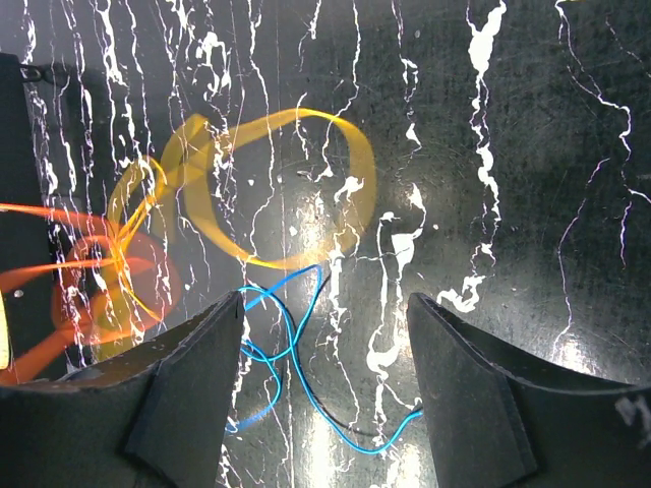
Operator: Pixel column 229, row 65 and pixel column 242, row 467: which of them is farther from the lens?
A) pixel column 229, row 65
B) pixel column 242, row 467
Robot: B
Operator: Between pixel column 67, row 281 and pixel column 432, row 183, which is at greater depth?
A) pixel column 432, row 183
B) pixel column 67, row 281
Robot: B
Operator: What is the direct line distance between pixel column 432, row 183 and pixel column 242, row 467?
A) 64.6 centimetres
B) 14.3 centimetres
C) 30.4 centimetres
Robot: C
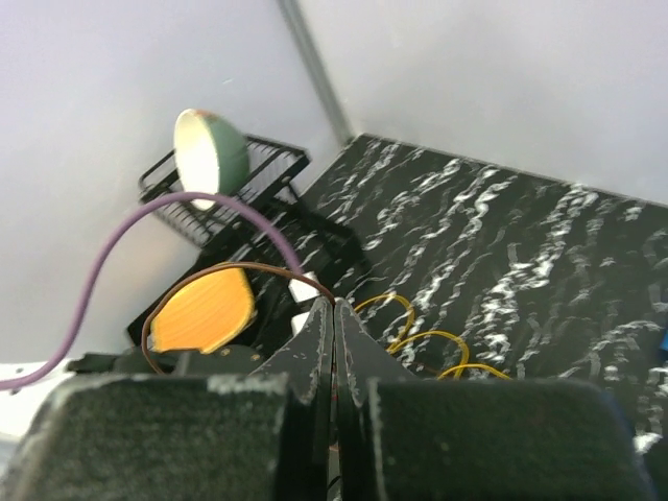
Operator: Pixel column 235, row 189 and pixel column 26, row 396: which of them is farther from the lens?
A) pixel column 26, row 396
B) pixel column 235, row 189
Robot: B
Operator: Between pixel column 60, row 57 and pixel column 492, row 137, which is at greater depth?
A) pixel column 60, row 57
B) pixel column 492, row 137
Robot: B
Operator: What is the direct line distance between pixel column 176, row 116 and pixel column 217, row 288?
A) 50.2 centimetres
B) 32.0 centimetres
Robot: B
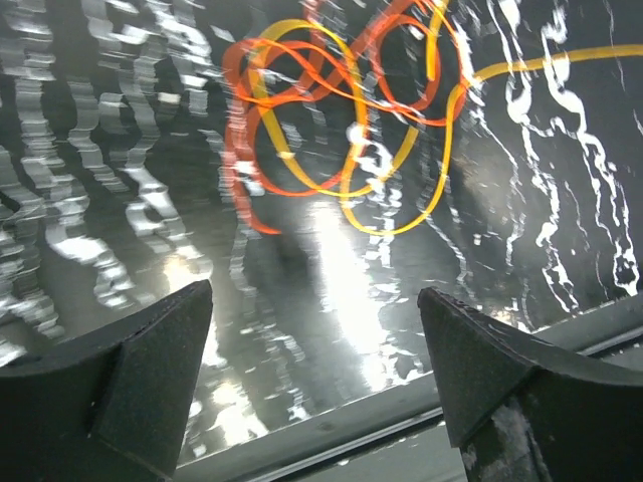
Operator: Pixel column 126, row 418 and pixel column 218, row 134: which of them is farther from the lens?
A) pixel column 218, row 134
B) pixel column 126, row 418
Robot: A
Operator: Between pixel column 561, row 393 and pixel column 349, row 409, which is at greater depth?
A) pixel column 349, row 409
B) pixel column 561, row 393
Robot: A
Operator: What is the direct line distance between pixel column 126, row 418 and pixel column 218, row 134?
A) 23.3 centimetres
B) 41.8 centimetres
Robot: A
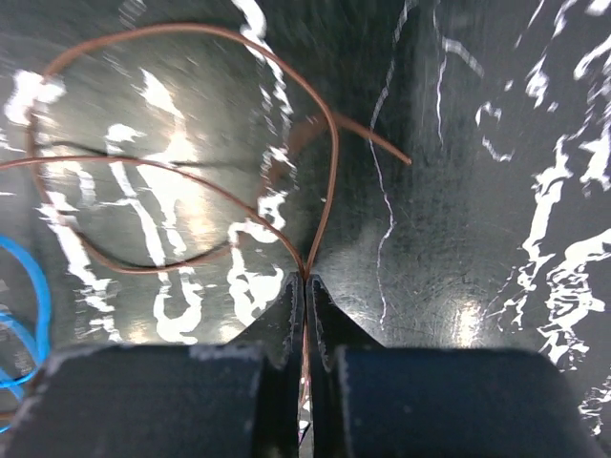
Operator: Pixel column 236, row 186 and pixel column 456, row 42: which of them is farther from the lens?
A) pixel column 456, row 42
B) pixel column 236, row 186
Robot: B
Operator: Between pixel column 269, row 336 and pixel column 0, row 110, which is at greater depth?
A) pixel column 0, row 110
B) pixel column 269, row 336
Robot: A
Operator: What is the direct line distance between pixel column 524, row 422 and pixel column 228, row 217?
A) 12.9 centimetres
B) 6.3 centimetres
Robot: A
